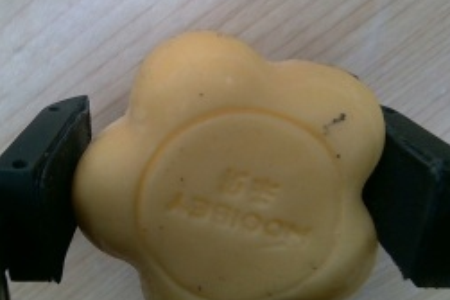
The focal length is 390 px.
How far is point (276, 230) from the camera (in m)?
0.063
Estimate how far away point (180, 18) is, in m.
0.116
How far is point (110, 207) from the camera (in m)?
0.063
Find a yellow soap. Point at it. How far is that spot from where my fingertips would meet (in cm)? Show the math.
Where the fingertips would meet: pixel (209, 144), depth ≈ 11.4 cm
Yellow soap: pixel (221, 176), depth ≈ 6.1 cm
Forward = object depth - fingertip depth = 6.1 - 11.4 = -5.3 cm
Right of the fingertips ≈ -0.3 cm
Down from the fingertips ≈ 0.2 cm
Total distance = sqrt(forward^2 + right^2 + down^2) = sqrt((-5.3)^2 + (-0.3)^2 + 0.2^2) = 5.3 cm
